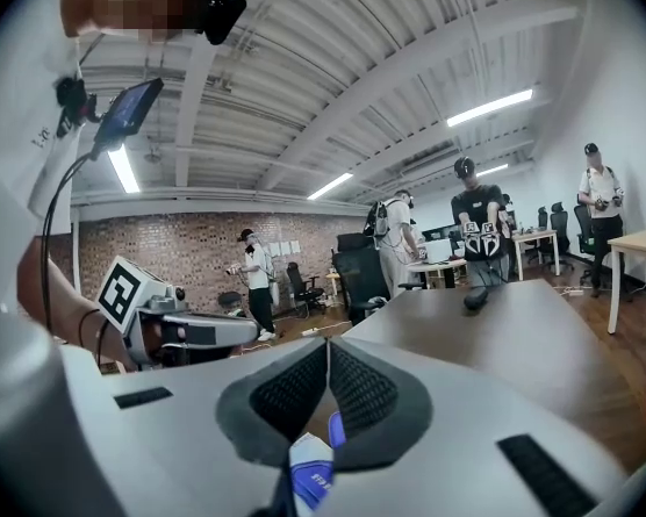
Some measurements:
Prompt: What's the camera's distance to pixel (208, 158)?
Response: about 7.6 ft

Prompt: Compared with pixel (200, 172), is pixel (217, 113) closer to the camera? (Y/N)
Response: Y

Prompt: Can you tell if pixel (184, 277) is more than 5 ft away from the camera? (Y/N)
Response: Y

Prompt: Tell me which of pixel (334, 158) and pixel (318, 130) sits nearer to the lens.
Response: pixel (318, 130)

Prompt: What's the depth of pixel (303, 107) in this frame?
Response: about 5.9 ft

